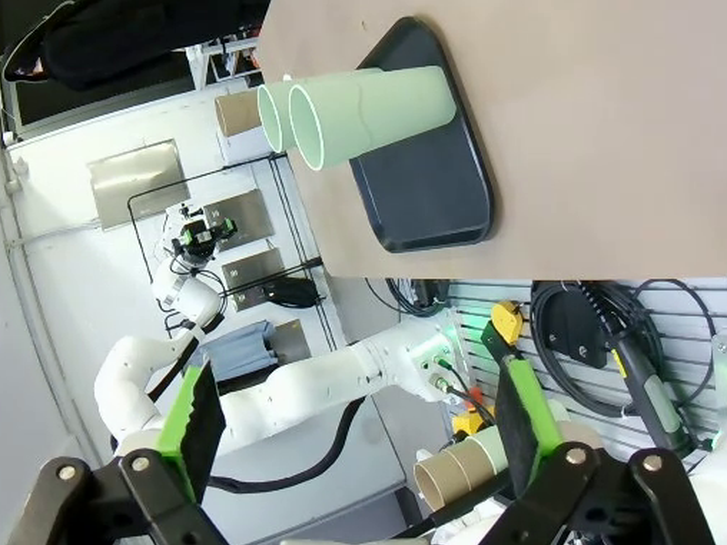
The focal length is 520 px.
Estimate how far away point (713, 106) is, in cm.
26.3
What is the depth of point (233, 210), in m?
4.169
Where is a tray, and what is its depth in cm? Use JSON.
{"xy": [425, 190], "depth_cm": 65.0}
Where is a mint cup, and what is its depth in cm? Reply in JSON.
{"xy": [342, 116], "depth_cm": 47.0}
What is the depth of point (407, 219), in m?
0.728
